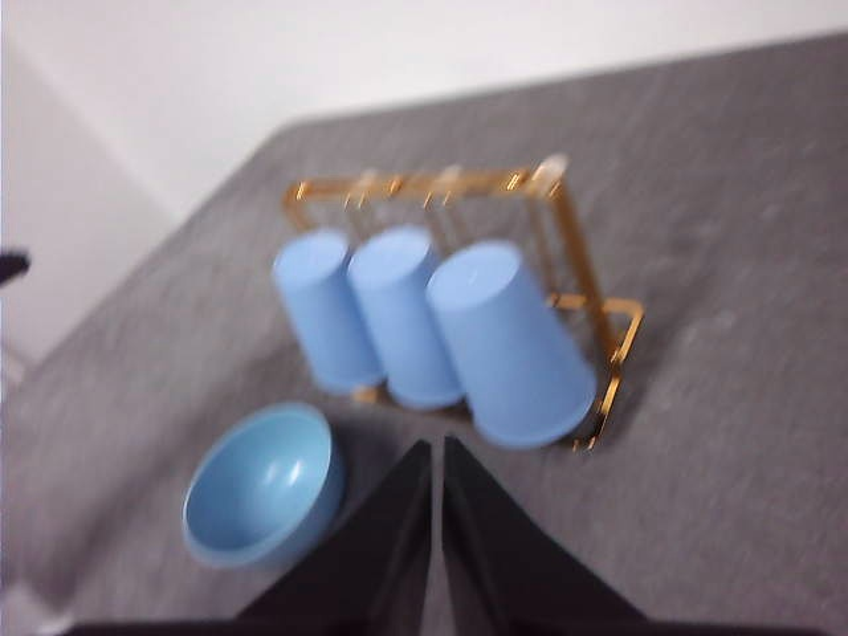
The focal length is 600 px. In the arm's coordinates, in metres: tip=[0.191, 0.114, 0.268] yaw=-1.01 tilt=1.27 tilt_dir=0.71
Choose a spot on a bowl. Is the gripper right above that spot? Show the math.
Bowl: pixel (263, 497)
Spot straight below the gripper: below the picture
Error right in the picture ≈ -0.254 m
Error up in the picture ≈ 0.189 m
Picture right, in the arm's axes = (cos(yaw), sin(yaw)) = (cos(-1.01), sin(-1.01)) = (0.532, -0.847)
Picture up, in the arm's axes = (-sin(yaw), cos(yaw)) = (0.847, 0.532)
Move = error right × picture right + error up × picture up = -0.254 × (0.532, -0.847) + 0.189 × (0.847, 0.532) = (0.025, 0.316) m
Target = tip + move = (0.191, 0.114) + (0.025, 0.316) = (0.216, 0.430) m
Distance to move = √(0.025² + 0.316²) = 0.317 m
Lined up (within 0.02 m)? 0.317 ≥ 0.02, so no
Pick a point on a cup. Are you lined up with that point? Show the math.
Cup: pixel (528, 380)
Spot straight below the gripper: below the picture
Error right in the picture ≈ -0.015 m
Error up in the picture ≈ 0.161 m
Picture right, in the arm's axes = (cos(yaw), sin(yaw)) = (cos(-1.01), sin(-1.01)) = (0.532, -0.847)
Picture up, in the arm's axes = (-sin(yaw), cos(yaw)) = (0.847, 0.532)
Move = error right × picture right + error up × picture up = -0.015 × (0.532, -0.847) + 0.161 × (0.847, 0.532) = (0.128, 0.098) m
Target = tip + move = (0.191, 0.114) + (0.128, 0.098) = (0.319, 0.212) m
Distance to move = √(0.128² + 0.098²) = 0.161 m
Lined up (within 0.02 m)? 0.161 ≥ 0.02, so no
